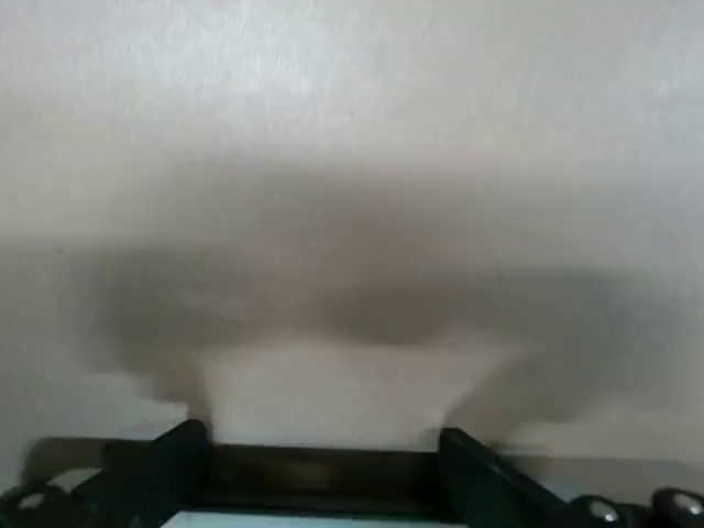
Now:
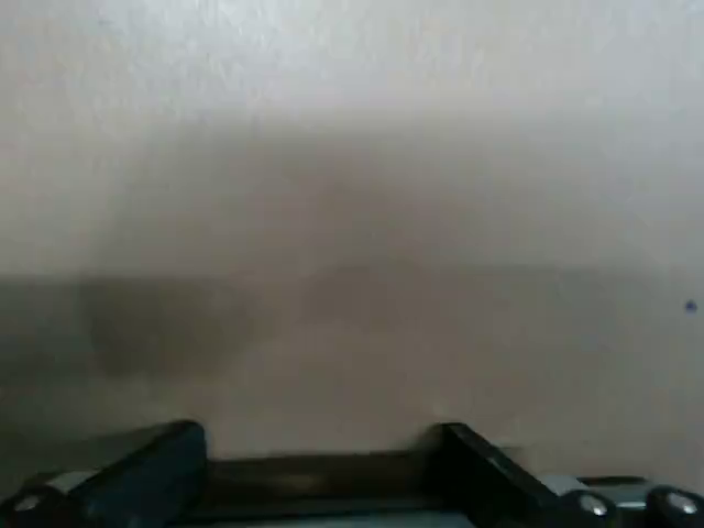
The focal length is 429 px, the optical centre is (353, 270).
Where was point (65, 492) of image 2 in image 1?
on the gripper
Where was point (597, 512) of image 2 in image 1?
on the gripper
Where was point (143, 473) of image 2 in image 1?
on the gripper
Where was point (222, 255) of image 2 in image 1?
out of view
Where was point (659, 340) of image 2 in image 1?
out of view
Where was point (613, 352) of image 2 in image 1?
out of view
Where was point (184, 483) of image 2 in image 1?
on the gripper
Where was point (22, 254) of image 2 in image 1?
out of view
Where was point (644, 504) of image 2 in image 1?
on the gripper
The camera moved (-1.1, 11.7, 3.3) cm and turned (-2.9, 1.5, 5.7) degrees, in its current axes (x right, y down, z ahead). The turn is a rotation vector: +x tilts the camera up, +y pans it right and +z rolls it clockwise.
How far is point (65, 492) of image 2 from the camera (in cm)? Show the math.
Match in image 1: it moves with the camera, so can't triangulate
Depth by eye ≈ 9.7 cm
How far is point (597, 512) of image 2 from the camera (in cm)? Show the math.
Match in image 1: it moves with the camera, so can't triangulate
Depth by eye ≈ 8.5 cm
